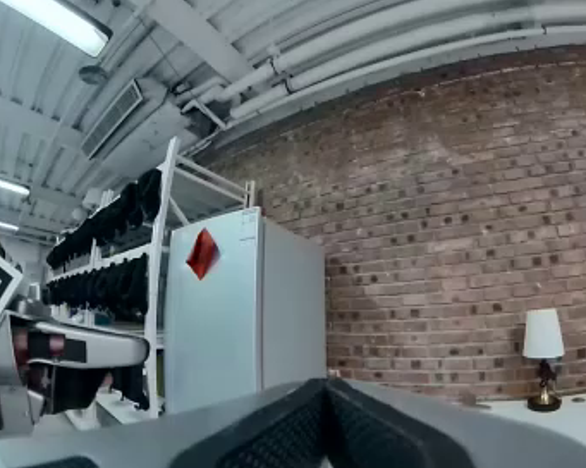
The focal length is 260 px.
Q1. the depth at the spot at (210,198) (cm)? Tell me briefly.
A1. In this image, the depth of the spot at (210,198) is roughly 158.0 cm.

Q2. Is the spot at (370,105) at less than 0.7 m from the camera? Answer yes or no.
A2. No

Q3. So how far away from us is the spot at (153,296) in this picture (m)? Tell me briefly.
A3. From the viewpoint of this photo, the spot at (153,296) is 1.038 m away.

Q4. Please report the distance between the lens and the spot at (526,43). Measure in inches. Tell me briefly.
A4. The spot at (526,43) has a depth from the camera of 37.6 in.

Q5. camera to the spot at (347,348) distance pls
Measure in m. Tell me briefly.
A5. From the lens, the spot at (347,348) is about 1.179 m away.

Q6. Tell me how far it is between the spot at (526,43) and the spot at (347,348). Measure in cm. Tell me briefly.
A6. The distance from the spot at (526,43) to the spot at (347,348) is 202.1 cm.

